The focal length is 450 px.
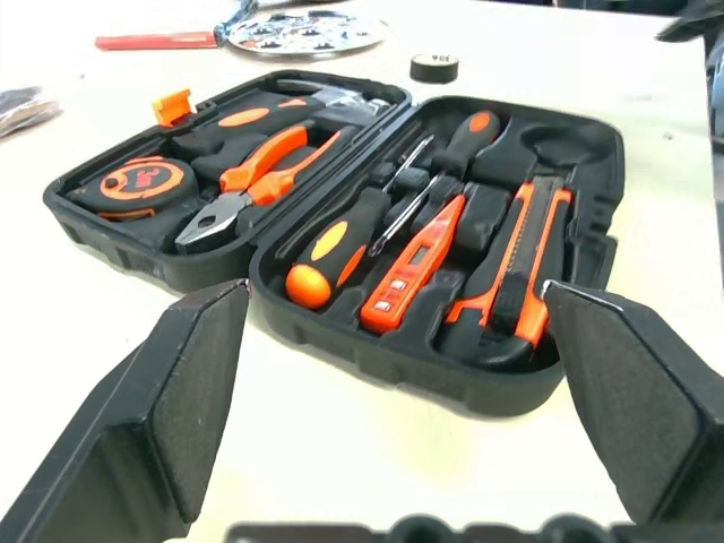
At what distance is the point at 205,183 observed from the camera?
27.6 centimetres

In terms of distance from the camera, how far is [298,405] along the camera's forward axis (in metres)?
0.178

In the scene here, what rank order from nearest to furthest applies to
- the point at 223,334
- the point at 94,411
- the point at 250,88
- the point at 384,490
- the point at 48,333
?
the point at 94,411
the point at 223,334
the point at 384,490
the point at 48,333
the point at 250,88

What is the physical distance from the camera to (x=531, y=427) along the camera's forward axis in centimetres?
16.9

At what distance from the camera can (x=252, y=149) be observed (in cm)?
28.6

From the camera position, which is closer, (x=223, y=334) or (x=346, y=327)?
(x=223, y=334)

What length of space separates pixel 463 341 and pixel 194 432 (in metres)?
0.121

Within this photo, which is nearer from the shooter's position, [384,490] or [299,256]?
[384,490]

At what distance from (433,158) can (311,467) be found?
0.192 meters

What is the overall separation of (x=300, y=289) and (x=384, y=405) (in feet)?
0.195

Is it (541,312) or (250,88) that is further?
(250,88)

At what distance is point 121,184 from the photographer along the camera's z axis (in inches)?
10.08

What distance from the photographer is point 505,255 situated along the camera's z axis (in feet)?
0.684

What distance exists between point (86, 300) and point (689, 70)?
0.582m

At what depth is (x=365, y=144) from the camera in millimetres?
287

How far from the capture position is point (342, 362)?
19.5 cm

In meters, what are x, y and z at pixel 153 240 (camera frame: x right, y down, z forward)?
(-0.101, -0.017, 0.218)

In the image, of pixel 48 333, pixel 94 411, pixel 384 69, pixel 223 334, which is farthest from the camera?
pixel 384 69

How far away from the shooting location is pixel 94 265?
24.7 cm

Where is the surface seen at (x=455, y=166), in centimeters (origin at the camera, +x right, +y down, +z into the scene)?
(5.6, -6.5, 27.1)

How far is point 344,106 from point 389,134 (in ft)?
0.249

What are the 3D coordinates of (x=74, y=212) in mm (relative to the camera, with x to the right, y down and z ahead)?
(-152, -33, 236)

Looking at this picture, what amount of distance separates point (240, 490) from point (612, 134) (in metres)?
0.292
